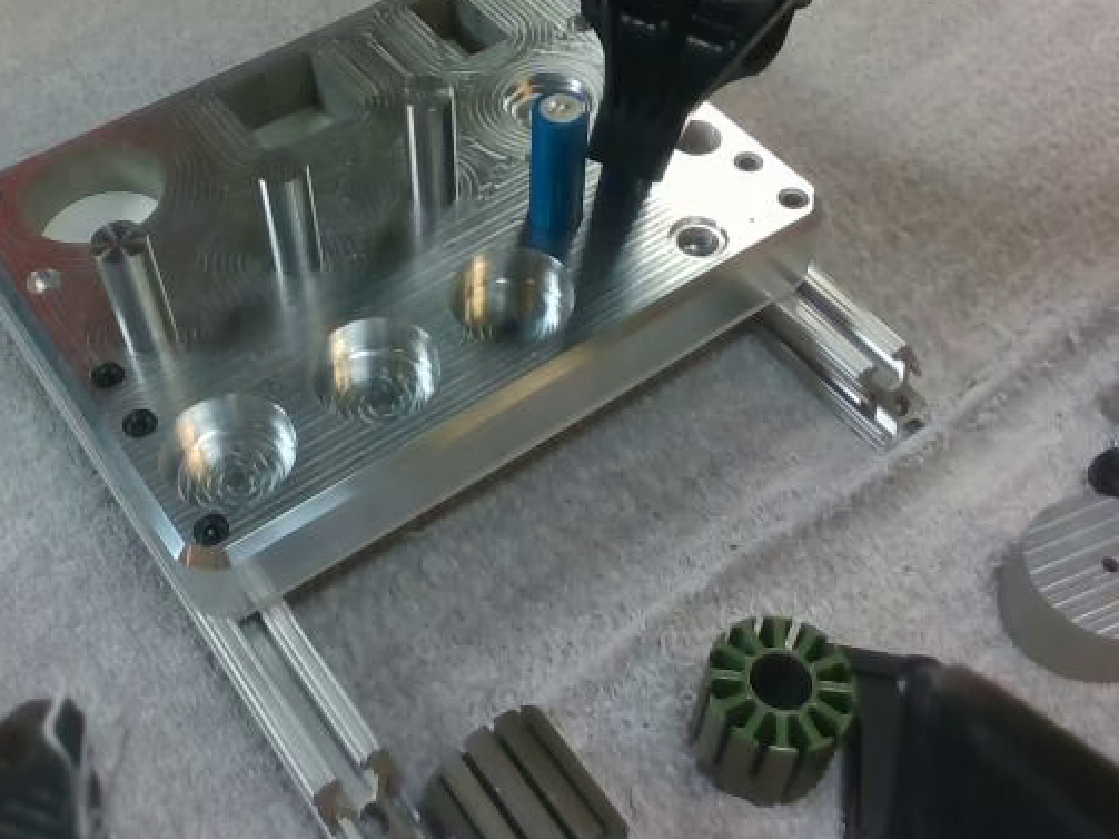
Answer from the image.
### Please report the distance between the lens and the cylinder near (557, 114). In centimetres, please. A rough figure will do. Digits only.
40

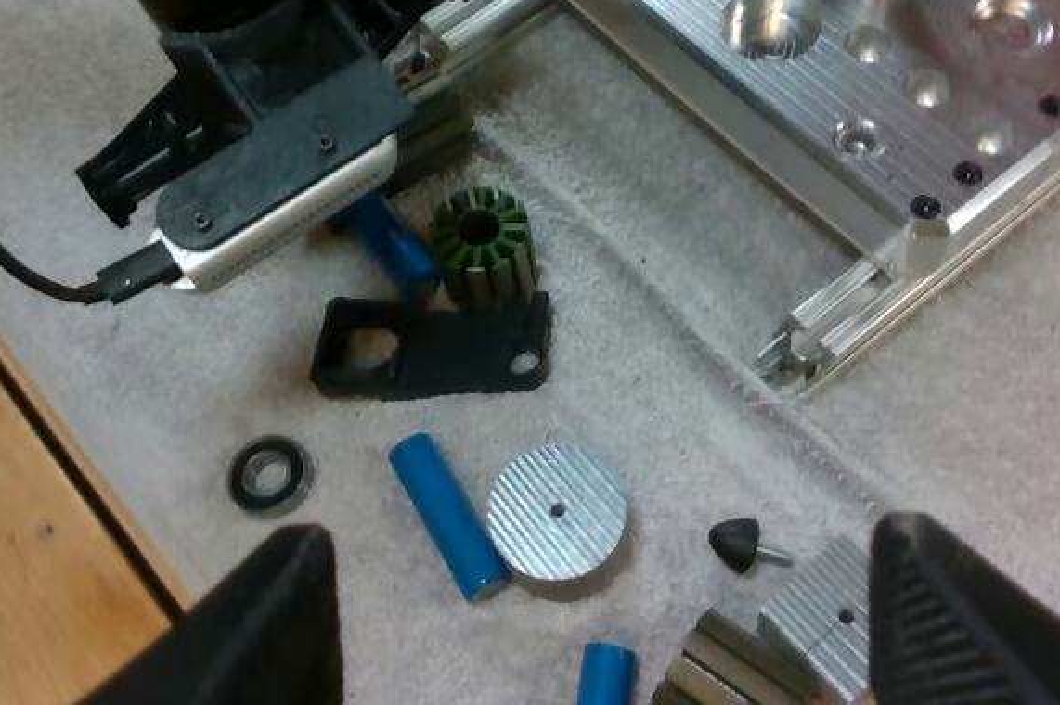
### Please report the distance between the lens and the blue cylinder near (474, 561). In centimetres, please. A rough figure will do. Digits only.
40

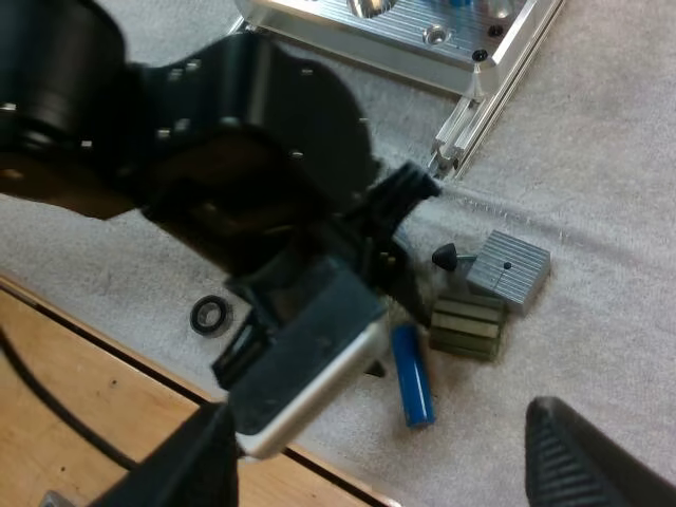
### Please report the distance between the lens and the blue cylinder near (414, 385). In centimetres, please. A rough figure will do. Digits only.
41

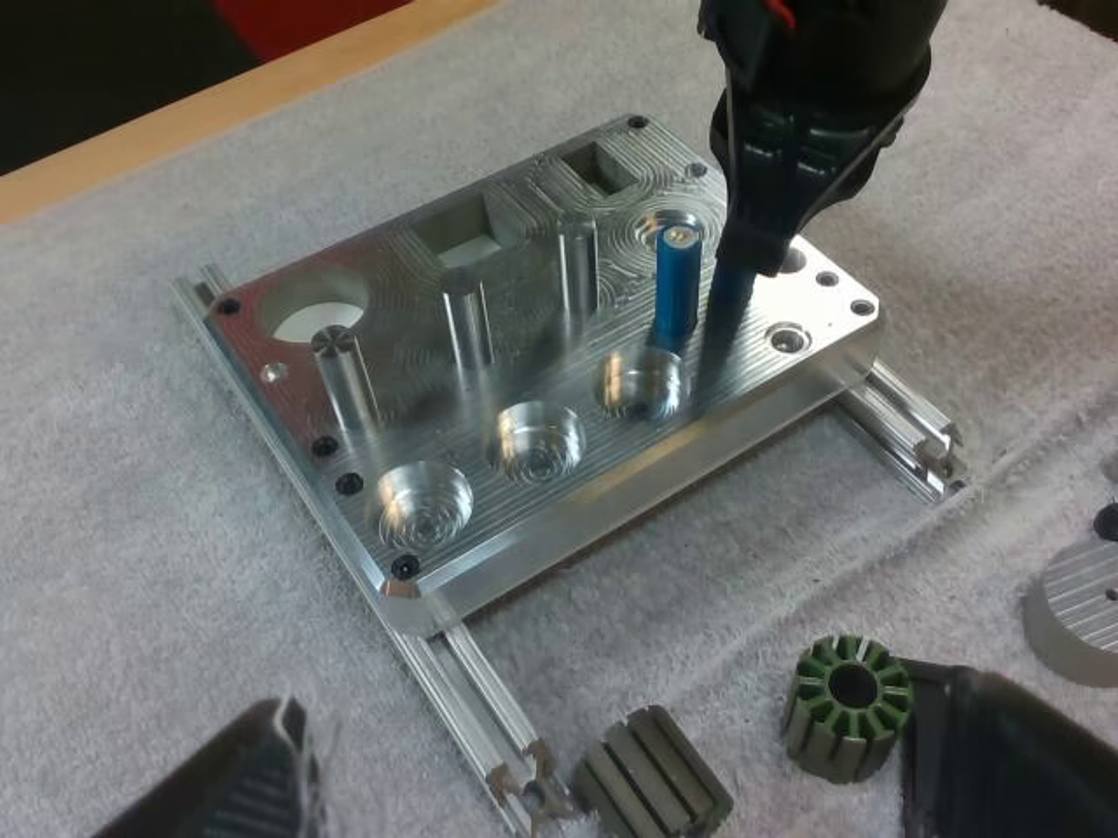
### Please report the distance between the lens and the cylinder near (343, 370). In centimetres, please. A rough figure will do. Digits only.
39

